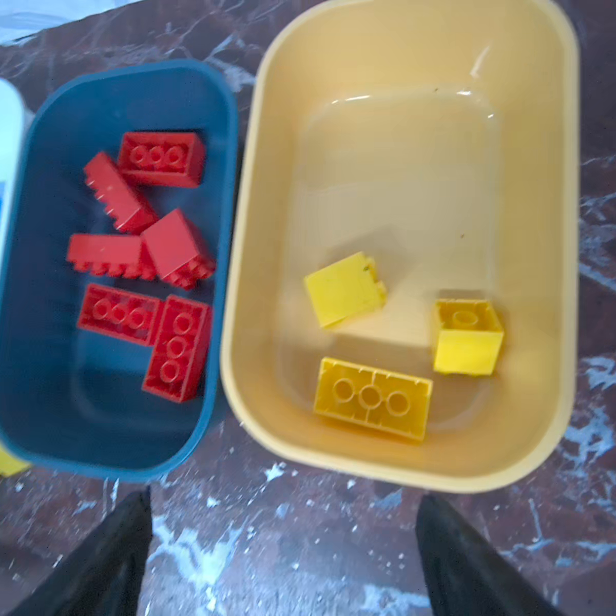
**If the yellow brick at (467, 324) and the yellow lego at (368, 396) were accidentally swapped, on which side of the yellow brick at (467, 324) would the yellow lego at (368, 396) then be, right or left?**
Right.

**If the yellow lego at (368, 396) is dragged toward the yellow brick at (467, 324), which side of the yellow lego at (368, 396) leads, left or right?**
Right.

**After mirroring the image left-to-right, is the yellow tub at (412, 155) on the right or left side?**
Left.

